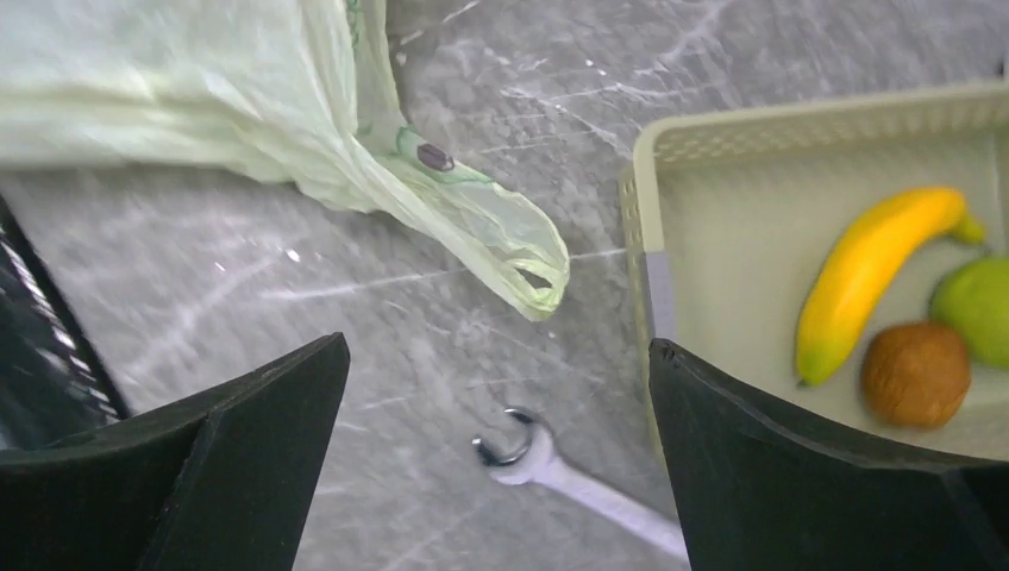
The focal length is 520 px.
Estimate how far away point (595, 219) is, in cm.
33.8
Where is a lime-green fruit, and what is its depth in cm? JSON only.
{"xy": [978, 307], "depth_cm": 31.0}
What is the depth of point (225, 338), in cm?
32.3
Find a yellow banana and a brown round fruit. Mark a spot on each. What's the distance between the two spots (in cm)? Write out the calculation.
Yellow banana: at (875, 276), depth ~ 31.1 cm
Brown round fruit: at (914, 374), depth ~ 31.0 cm
Offset across the image ~ 6.4 cm
Depth offset = 31.1 - 31.0 = 0.1 cm
Total distance = sqrt(offset across the image**2 + depth offset**2) = sqrt(6.4**2 + 0.1**2) = 6.4 cm
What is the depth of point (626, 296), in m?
0.340
